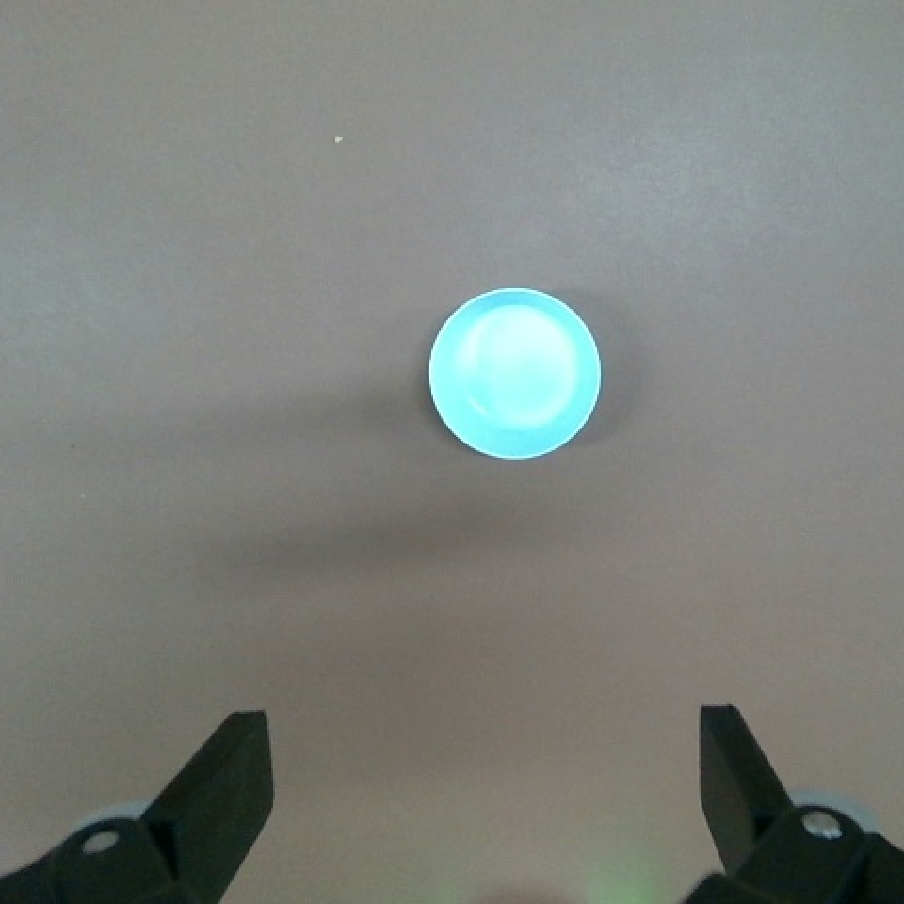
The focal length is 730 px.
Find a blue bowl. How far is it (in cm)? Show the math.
Pixel: (515, 362)
Opposite edges: (430, 373), (599, 373)
Span in pixels = 599 - 430 = 169 px
Physical span: about 12.3 cm
Distance = focal length * physical span / span in pixels = 730 * 12.3 / 169 = 53.1 cm
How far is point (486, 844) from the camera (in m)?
0.653
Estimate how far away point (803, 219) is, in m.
0.524
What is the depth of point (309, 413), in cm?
56.6
